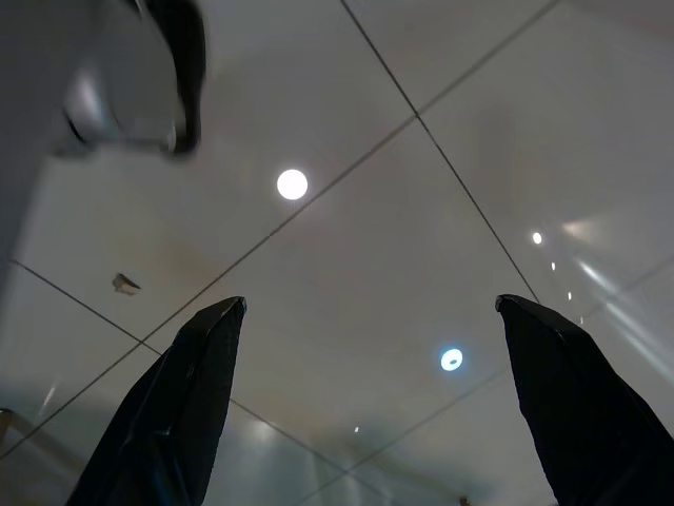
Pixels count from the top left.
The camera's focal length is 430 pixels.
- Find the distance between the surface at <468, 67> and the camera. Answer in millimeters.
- 615 millimeters
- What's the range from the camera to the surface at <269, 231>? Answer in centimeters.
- 68.3 centimeters
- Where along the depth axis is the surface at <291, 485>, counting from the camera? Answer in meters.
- 0.958 meters
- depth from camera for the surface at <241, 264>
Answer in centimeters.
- 70.6 centimeters
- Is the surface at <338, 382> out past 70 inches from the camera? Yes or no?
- no
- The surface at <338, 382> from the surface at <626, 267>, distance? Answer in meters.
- 0.619 meters
